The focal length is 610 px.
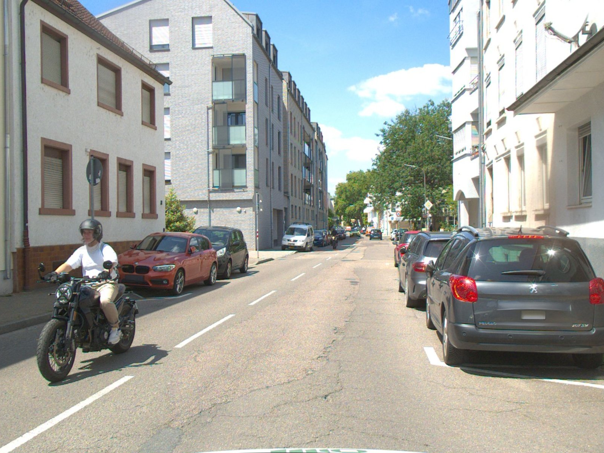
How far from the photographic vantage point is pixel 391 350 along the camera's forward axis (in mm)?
7470

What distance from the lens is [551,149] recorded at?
621 inches

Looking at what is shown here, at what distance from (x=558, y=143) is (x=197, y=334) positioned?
35.1ft

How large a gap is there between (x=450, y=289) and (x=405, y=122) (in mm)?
75819

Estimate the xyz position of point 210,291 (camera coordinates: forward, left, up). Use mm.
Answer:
(14961, 2248, -1518)

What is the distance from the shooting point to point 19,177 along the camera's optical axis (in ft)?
46.0

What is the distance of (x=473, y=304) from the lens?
6.41 meters

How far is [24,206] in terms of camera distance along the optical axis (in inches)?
558

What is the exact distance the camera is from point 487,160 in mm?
24257

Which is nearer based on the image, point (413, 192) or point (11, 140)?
point (11, 140)

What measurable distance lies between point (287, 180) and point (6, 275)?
43793 millimetres

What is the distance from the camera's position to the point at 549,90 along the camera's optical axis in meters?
12.5

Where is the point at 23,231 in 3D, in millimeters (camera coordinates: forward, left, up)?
(14163, 6542, -112)

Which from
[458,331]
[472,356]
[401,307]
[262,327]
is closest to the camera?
[458,331]

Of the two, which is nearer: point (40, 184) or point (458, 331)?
point (458, 331)

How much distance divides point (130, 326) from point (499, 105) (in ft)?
59.2

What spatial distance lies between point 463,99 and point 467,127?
4.86 feet

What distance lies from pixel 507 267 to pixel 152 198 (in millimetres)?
18051

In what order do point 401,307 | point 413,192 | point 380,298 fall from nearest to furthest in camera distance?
point 401,307 → point 380,298 → point 413,192

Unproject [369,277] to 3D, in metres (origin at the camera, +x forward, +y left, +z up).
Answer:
(18.86, -2.06, -1.50)

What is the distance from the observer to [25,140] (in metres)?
14.1

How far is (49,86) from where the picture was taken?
50.4 feet
